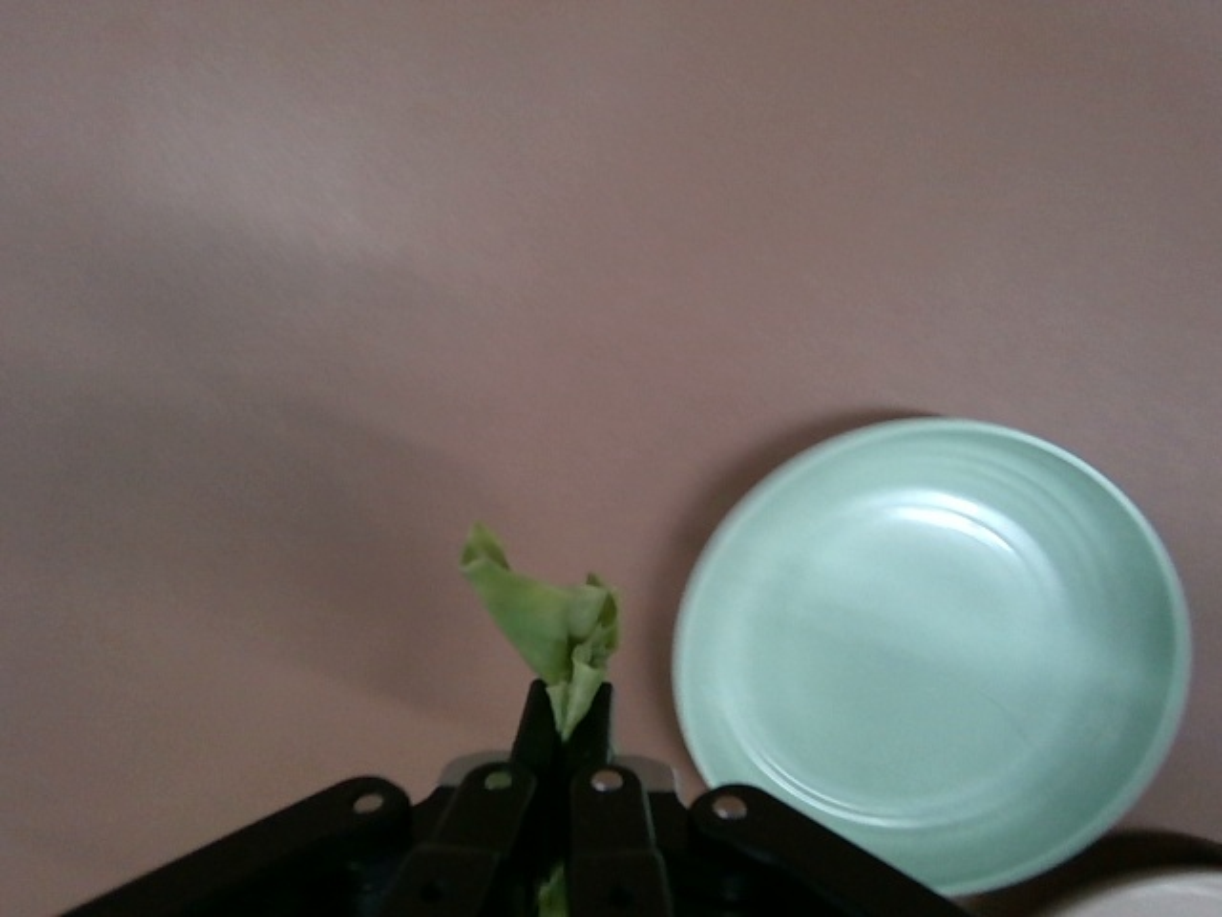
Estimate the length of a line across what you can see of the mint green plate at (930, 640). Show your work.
Actual span ≈ 19.6 cm
Opposite edges: (714, 536), (1167, 748)
Apparent span = √((1167 - 714)² + (748 - 536)²) = 500 px
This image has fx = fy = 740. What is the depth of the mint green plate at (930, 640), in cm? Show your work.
Distance = focal length · actual span / apparent span = 740 · 19.6 / 500 = 29.0 cm
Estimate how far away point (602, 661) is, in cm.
13.3
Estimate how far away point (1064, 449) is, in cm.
30.3
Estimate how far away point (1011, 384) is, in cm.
29.9
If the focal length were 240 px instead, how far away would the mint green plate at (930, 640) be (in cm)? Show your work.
Distance = focal length · actual span / apparent span = 240 · 19.6 / 500 = 9.4 cm
